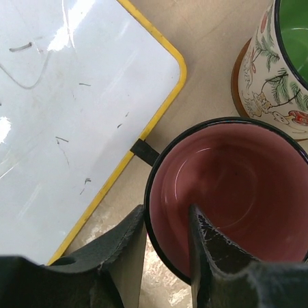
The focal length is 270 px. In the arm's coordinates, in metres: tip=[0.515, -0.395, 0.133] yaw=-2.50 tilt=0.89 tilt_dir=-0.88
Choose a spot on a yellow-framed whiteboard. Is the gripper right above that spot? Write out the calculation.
Yellow-framed whiteboard: pixel (42, 101)
Spot straight below the gripper: (168, 208)
Offset right in the picture ~ -0.093 m
Offset up in the picture ~ 0.072 m
Picture right, in the arm's axes = (cos(yaw), sin(yaw)) = (cos(-2.50), sin(-2.50)) = (-0.801, -0.598)
Picture up, in the arm's axes = (-sin(yaw), cos(yaw)) = (0.598, -0.801)
Move = offset right * picture right + offset up * picture up = -0.093 * (-0.801, -0.598) + 0.072 * (0.598, -0.801) = (0.118, -0.002) m
Target = tip + move = (0.515, -0.395) + (0.118, -0.002) = (0.633, -0.397) m
Length of the move = sqrt(0.118**2 + (-0.002)**2) = 0.118 m
Lined up (within 0.02 m)? 0.118 >= 0.02, so no
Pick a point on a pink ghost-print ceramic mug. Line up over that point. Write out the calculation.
Pink ghost-print ceramic mug: pixel (234, 190)
Spot straight below the gripper: (168, 208)
Offset right in the picture ~ 0.042 m
Offset up in the picture ~ 0.010 m
Picture right, in the arm's axes = (cos(yaw), sin(yaw)) = (cos(-2.50), sin(-2.50)) = (-0.801, -0.598)
Picture up, in the arm's axes = (-sin(yaw), cos(yaw)) = (0.598, -0.801)
Move = offset right * picture right + offset up * picture up = 0.042 * (-0.801, -0.598) + 0.010 * (0.598, -0.801) = (-0.028, -0.033) m
Target = tip + move = (0.515, -0.395) + (-0.028, -0.033) = (0.487, -0.428) m
Length of the move = sqrt((-0.028)**2 + (-0.033)**2) = 0.043 m
Lined up to begin with (within 0.02 m)? 0.043 >= 0.02, so no
